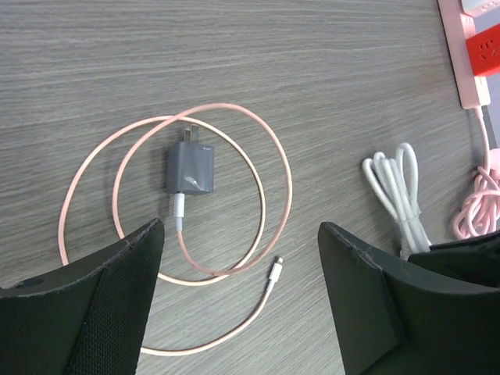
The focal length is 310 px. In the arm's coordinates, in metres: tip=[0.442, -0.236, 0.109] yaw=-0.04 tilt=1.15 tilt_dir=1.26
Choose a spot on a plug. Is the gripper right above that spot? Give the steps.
Plug: at (190, 159)
Going straight down, the gripper lands at: (180, 235)
Offset right in the picture ~ -0.005 m (measured in the arm's xy plane; from this camera angle, the point appears right of the landing spot)
Offset up in the picture ~ 0.049 m
Picture right, in the arm's axes = (cos(yaw), sin(yaw)) = (cos(-0.04), sin(-0.04)) = (0.999, -0.040)
Picture up, in the arm's axes = (-sin(yaw), cos(yaw)) = (0.040, 0.999)
Move = offset right * picture right + offset up * picture up = -0.005 * (0.999, -0.040) + 0.049 * (0.040, 0.999) = (-0.003, 0.049) m
Target = tip + move = (0.442, -0.236) + (-0.003, 0.049) = (0.439, -0.187) m
Length of the move = sqrt((-0.003)**2 + 0.049**2) = 0.049 m
Lined up (within 0.02 m)? 0.049 >= 0.02, so no
